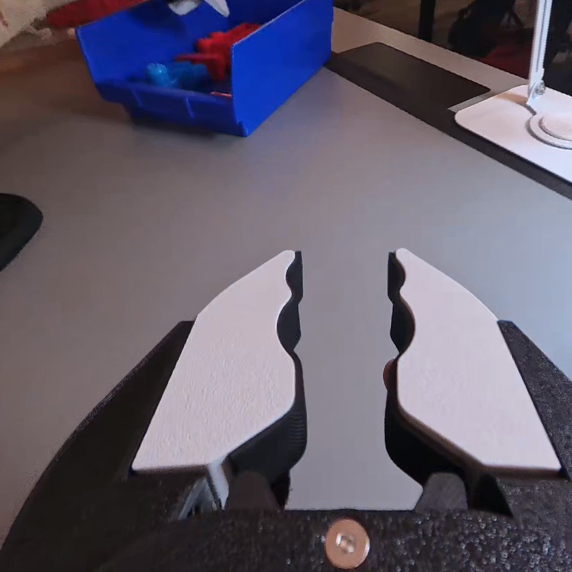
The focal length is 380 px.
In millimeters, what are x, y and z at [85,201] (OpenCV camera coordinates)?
(-194, -89, 426)

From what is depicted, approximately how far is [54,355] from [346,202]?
0.871 feet

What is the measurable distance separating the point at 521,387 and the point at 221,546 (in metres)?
0.060

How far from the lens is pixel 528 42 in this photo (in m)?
1.671

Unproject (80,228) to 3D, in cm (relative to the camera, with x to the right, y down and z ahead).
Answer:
(-18.5, -5.6, 39.6)

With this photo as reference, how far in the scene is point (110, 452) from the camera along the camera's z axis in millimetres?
71

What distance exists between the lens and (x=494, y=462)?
0.058 metres

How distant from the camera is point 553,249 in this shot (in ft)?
0.931

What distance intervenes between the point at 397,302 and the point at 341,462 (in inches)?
5.91

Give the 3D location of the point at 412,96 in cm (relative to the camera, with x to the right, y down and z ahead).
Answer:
(18.1, -26.2, 48.9)

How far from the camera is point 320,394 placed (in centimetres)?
24.3

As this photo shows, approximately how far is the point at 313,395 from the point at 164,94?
39.4 centimetres

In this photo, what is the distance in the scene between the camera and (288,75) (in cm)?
50.4

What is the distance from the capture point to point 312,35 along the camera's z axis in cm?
52.1

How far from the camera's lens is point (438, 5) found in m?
3.000

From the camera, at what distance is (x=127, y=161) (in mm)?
469
